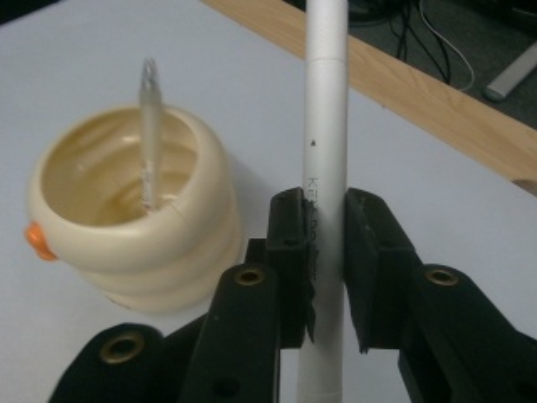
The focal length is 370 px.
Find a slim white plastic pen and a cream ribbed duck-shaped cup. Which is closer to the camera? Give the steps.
Slim white plastic pen: pixel (319, 146), depth ≈ 9.3 cm
Cream ribbed duck-shaped cup: pixel (153, 256), depth ≈ 17.2 cm
Depths: 9.3 < 17.2
Closer: slim white plastic pen
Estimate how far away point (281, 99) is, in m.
0.352
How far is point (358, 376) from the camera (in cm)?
21.8
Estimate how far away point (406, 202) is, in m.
0.288
